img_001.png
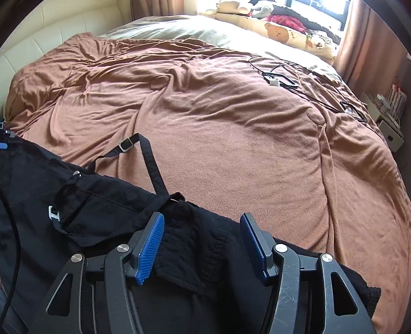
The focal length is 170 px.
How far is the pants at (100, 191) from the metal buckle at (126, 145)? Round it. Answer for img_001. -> 9 cm
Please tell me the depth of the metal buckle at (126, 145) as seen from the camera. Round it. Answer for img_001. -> 25 cm
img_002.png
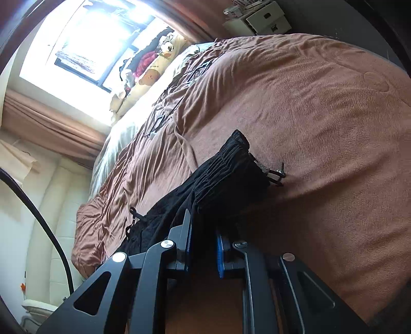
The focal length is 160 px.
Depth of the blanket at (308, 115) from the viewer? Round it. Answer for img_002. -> 20 cm
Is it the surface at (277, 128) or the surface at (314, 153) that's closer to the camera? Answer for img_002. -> the surface at (314, 153)
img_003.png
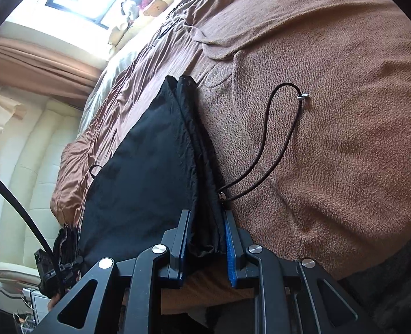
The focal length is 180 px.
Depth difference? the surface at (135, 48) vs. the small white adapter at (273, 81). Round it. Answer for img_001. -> 22 cm
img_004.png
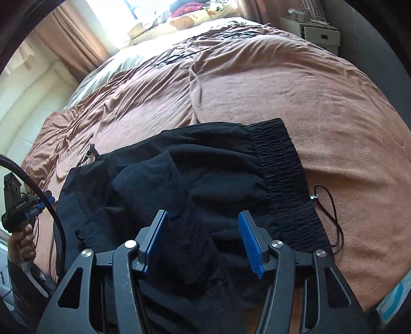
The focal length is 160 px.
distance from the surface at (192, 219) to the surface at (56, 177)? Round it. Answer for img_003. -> 147 cm
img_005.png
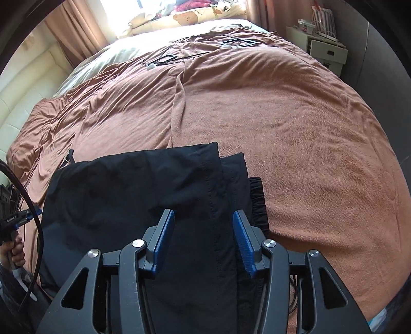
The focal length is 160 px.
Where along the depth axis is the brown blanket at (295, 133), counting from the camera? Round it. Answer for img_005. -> 22 cm
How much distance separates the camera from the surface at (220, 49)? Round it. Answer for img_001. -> 53 cm
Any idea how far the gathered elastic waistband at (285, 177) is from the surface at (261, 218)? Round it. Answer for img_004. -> 5 cm
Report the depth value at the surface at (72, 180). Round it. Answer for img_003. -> 77 cm
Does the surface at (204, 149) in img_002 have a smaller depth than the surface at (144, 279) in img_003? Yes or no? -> no
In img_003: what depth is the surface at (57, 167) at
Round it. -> 111 cm
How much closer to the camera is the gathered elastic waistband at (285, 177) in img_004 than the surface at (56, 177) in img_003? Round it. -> 90 cm
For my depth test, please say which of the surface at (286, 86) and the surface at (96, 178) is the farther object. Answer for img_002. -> the surface at (96, 178)
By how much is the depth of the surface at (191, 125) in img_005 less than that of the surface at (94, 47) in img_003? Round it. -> 90 cm
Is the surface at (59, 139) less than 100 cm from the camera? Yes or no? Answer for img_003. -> no
